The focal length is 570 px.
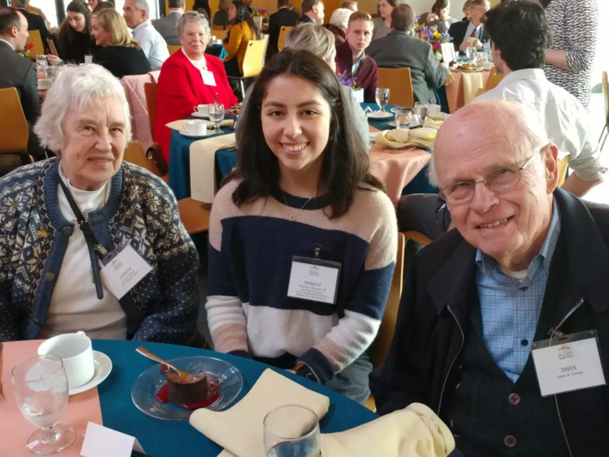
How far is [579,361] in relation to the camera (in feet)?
3.79

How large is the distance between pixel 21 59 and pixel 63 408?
444 centimetres

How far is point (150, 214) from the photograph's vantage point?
5.89ft

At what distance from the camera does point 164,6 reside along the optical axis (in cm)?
1410

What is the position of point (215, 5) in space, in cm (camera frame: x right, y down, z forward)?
(-225, -563, 1447)

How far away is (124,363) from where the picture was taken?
4.25 ft

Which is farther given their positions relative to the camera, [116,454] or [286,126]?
[286,126]

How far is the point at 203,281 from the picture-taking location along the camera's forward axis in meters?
3.57

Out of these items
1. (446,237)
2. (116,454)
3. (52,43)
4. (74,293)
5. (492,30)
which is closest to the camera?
(116,454)

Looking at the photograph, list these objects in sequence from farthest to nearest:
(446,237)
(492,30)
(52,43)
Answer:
(52,43)
(492,30)
(446,237)

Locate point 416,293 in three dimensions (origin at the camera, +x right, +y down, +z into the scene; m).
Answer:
(0.28, 0.16, 1.42)

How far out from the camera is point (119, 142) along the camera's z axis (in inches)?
69.0

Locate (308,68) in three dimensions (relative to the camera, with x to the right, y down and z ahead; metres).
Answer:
(0.01, -0.46, 1.66)

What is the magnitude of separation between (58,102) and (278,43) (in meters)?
7.66

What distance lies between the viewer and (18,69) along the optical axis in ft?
15.3

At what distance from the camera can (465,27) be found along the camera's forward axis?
8792 mm

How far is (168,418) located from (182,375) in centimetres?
11

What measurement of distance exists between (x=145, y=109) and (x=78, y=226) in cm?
356

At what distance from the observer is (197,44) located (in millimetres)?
4249

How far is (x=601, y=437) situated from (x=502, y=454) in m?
0.21

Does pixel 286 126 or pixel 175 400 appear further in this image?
pixel 286 126

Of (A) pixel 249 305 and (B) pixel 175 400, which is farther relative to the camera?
(A) pixel 249 305

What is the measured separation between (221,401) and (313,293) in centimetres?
59
